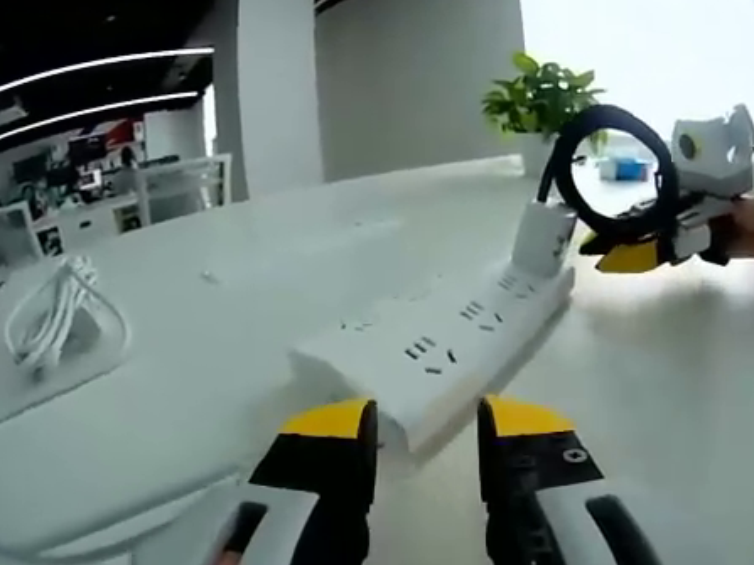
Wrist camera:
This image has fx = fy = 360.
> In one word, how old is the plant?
Unknown
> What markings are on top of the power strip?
It has groups of dark, narrow socket slots.
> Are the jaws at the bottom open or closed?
Open
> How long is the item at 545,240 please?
54 mm.
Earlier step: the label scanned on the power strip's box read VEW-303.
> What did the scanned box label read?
The scanned box label read VEW-303.
